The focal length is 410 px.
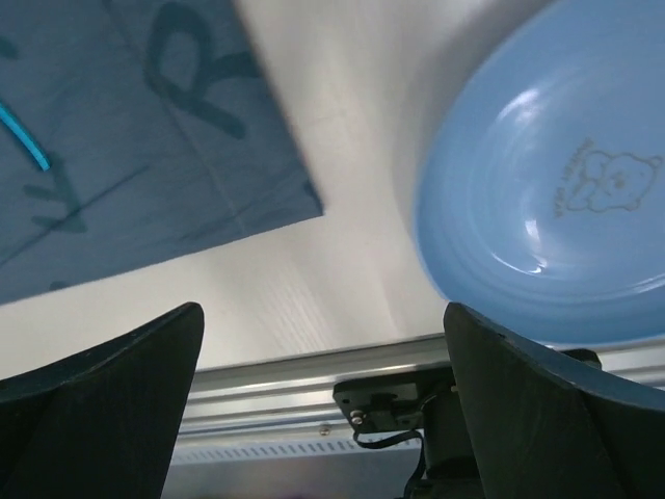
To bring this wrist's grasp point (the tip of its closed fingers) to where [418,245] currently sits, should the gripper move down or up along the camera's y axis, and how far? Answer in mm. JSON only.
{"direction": "up", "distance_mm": 24}

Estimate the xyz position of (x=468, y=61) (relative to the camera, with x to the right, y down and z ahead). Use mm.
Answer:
(59, -83, 175)

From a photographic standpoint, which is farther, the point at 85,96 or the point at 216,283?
the point at 216,283

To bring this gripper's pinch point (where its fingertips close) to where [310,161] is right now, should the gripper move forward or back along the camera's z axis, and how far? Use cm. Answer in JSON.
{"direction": "forward", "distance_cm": 6.4}

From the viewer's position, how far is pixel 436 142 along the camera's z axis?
17.8 cm

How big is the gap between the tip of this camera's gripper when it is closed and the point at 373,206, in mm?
95

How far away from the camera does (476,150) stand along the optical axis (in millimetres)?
190

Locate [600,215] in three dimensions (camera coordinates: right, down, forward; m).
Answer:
(0.142, -0.020, 0.213)

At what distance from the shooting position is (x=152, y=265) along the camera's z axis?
10.78 inches

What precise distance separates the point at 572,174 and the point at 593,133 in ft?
0.070

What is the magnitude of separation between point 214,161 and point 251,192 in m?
0.026

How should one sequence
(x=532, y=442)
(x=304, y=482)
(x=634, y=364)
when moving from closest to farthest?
(x=532, y=442) → (x=634, y=364) → (x=304, y=482)

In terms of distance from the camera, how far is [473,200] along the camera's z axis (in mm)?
208

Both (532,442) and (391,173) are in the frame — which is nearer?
(532,442)

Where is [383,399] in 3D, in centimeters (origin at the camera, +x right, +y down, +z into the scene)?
(4.3, 12.2, 33.8)

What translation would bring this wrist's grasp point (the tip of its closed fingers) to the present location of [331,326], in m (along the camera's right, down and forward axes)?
(0.003, 0.034, 0.148)

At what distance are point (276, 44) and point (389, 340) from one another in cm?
21.0

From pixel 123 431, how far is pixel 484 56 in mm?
187

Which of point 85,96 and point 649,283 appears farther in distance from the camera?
point 649,283

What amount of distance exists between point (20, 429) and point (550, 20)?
7.56 inches

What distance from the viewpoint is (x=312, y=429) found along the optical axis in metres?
0.391

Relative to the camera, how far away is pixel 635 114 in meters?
0.179

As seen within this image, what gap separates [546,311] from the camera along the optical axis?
249 mm

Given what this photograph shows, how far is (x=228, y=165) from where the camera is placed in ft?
0.711

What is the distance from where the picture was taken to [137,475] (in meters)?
0.098

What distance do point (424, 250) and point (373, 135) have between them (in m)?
0.064

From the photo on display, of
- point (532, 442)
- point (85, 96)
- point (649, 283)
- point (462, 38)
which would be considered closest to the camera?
point (532, 442)
